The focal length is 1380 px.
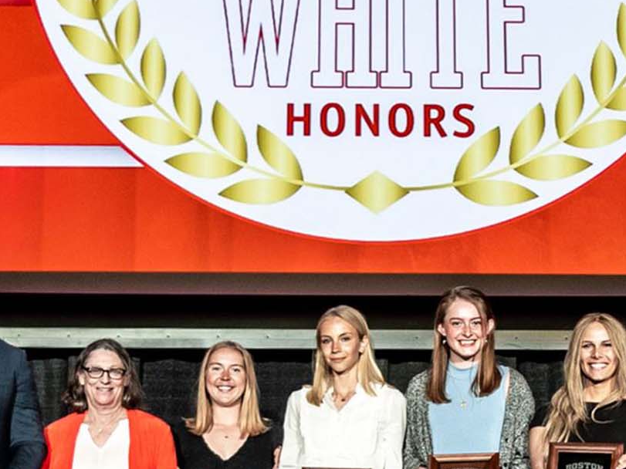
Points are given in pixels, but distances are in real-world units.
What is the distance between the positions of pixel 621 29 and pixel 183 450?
2.21 meters

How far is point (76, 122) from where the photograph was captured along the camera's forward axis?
16.2 feet

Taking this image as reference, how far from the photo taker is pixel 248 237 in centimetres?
486

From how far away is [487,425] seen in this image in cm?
410

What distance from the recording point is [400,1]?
16.7ft

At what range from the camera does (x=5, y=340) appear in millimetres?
4665

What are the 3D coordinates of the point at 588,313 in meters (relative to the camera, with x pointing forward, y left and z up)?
(4.58, -0.92, -0.26)

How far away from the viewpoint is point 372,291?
15.7 ft

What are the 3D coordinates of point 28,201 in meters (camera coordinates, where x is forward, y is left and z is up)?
(4.87, 0.99, 0.11)

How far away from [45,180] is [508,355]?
69.6 inches

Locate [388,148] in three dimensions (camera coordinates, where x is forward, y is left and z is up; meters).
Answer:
(4.92, -0.27, 0.30)

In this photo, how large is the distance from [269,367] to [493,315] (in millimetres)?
930

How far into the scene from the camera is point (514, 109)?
496cm

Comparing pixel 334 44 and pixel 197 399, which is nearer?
pixel 197 399

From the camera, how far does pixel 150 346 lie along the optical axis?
498cm

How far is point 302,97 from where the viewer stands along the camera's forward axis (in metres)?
4.99

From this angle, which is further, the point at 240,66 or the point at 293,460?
the point at 240,66

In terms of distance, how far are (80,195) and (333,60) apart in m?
1.02

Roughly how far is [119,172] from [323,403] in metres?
1.23

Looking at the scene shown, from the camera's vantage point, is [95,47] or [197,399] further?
[95,47]

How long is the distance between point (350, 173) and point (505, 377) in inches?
42.0
